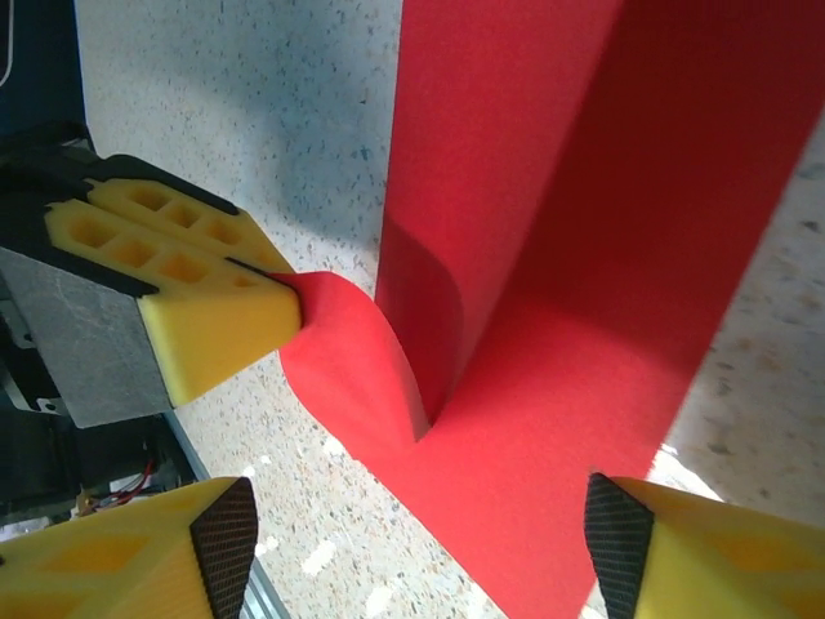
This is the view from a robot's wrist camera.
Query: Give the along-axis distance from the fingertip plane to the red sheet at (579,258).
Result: Roughly 3.7 cm ahead of the tips.
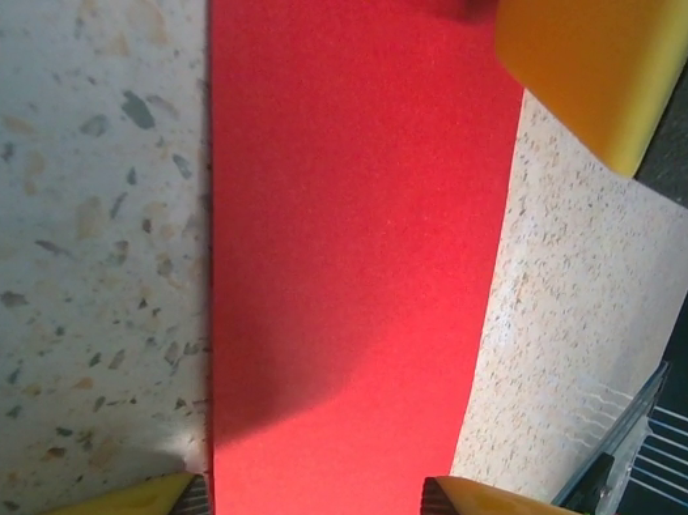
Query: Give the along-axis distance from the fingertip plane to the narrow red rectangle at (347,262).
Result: Roughly 2.9 cm ahead of the tips.
